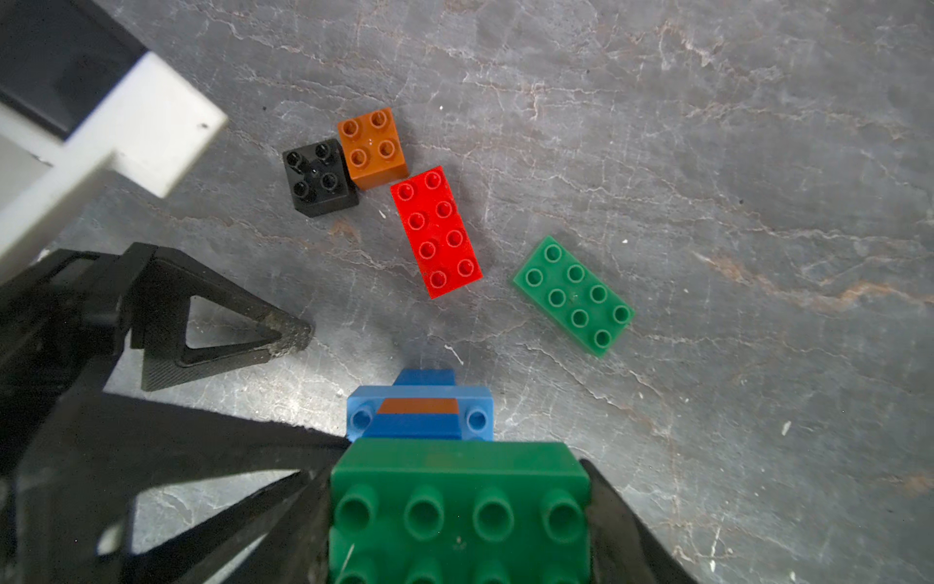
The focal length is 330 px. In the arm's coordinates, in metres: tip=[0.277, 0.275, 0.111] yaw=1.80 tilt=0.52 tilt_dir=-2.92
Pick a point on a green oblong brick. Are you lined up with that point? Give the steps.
Green oblong brick: pixel (456, 463)
Going straight down, the gripper lands at: (459, 477)
Error right in the image ~ -0.001 m
Error up in the image ~ 0.008 m
Image right, in the arm's axes = (cos(yaw), sin(yaw)) = (cos(1.80), sin(1.80)) = (-0.227, 0.974)
Image up, in the arm's axes = (-sin(yaw), cos(yaw)) = (-0.974, -0.227)
Move = error right * image right + error up * image up = -0.001 * (-0.227, 0.974) + 0.008 * (-0.974, -0.227) = (-0.008, -0.003) m
New position = tip + move = (0.277, 0.275) + (-0.008, -0.003) = (0.269, 0.272) m
Distance to move = sqrt((-0.008)**2 + (-0.003)**2) = 0.009 m
Lined up (within 0.02 m)? 0.009 < 0.02, so yes
